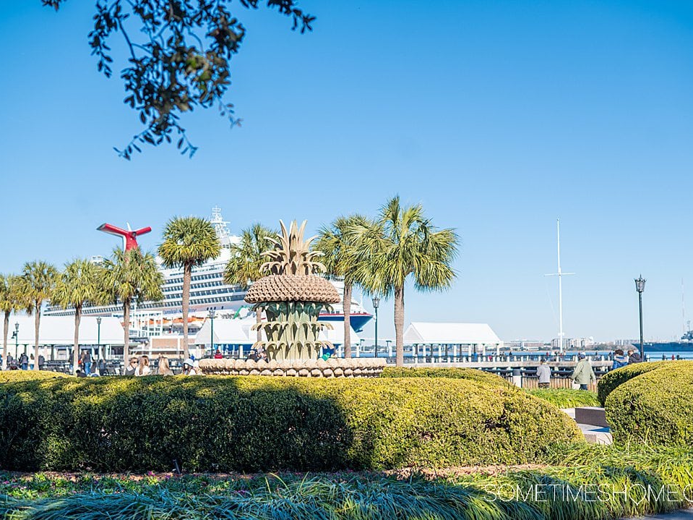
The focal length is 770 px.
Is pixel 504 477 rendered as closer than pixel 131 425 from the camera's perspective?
Yes

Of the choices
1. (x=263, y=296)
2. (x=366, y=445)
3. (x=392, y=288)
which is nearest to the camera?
(x=366, y=445)

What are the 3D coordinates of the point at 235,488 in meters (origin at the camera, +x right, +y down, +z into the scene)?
(-0.93, 1.91, 6.46)

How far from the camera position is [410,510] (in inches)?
215

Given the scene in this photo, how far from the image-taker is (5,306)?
169 ft

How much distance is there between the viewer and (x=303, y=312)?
1437 cm

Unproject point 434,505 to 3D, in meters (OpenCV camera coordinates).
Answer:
(0.64, 1.79, 5.61)

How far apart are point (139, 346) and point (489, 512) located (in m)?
73.7

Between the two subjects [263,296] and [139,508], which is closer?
[139,508]

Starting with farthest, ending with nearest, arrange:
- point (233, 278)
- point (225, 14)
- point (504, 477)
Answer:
point (233, 278) → point (504, 477) → point (225, 14)

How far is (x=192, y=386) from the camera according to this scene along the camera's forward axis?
8812mm

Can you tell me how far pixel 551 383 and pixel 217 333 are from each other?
41252mm

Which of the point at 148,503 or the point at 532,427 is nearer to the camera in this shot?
the point at 148,503

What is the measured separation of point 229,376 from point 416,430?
109 inches

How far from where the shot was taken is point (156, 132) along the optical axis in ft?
14.0

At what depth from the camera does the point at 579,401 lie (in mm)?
18618

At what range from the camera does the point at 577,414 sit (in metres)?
14.6

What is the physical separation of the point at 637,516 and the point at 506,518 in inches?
56.2

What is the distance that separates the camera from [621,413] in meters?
9.10

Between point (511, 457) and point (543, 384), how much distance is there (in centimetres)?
1621

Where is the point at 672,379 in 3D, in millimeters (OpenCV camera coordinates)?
(3991, 1461, 9347)

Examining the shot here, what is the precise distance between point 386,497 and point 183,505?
146 centimetres

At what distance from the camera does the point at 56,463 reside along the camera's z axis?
8326mm
